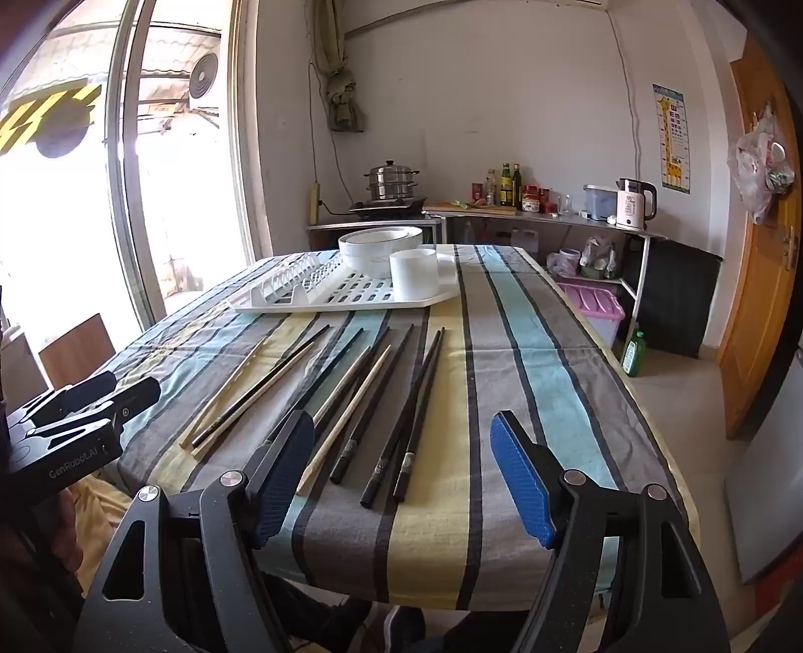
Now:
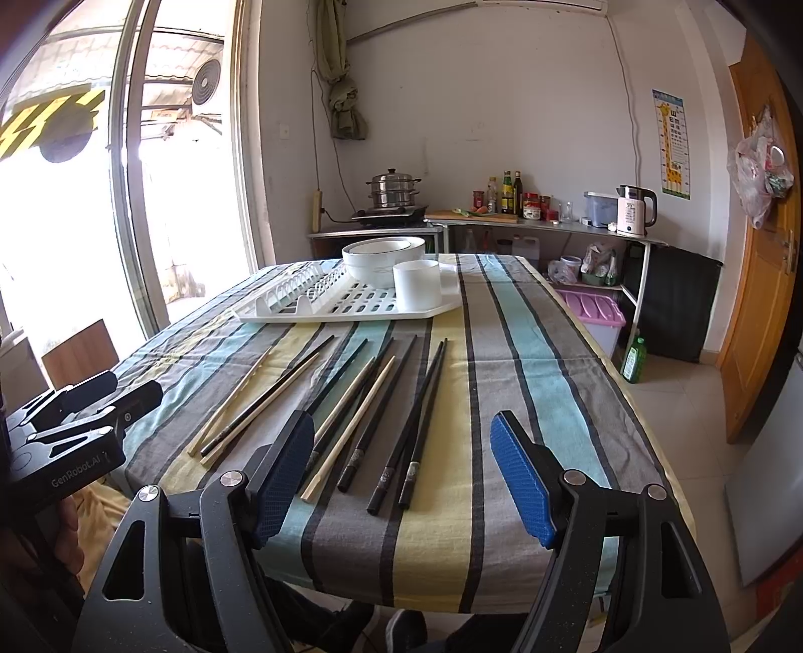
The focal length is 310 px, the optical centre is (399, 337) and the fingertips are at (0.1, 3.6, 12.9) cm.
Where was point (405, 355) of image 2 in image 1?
[401, 345]
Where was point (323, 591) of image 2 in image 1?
[318, 586]
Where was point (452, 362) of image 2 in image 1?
[449, 352]
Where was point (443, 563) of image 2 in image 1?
[440, 558]
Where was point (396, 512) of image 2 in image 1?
[390, 504]
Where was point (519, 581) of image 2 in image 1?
[518, 578]
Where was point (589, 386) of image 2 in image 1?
[590, 377]
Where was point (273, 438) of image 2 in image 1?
[269, 432]
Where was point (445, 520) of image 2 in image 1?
[441, 513]
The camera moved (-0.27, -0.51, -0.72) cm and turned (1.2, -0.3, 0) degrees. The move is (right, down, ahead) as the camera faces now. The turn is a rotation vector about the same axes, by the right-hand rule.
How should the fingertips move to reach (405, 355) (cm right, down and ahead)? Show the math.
Same point in image 1: (401, 345)
Lens distortion: small
With the camera's turn undone = (401, 345) rotated by (-1.2, 0.3, 0) degrees = (403, 352)
Parallax in y = 352 − 355 = -3 px, too small to triangulate
Estimated depth ≈ 34.9 cm
Right of the camera = (x − centre x) × depth ÷ focal length = (405 − 399) × 34.9 ÷ 310 = 0.7 cm
Down from the camera = (y − centre y) × depth ÷ focal length = (355 − 337) × 34.9 ÷ 310 = 2.0 cm
Offset = (right, down, depth) − fingertips = (0.7, 2.0, 34.9) − (0.1, 3.6, 12.9) = (0.6, -1.6, 22.0) cm
Between the fingers? no
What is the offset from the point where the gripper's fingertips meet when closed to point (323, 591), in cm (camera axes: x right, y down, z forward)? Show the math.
Same point in image 1: (318, 586)
Lens distortion: too large to triangulate
Estimated depth ≈ 15.2 cm
Right of the camera ≈ -5.1 cm
Down from the camera ≈ 17.2 cm
Offset = (right, down, depth) − fingertips = (-5.1, 17.2, 15.2) − (0.1, 3.6, 12.9) = (-5.2, 13.6, 2.3) cm
Between the fingers? no
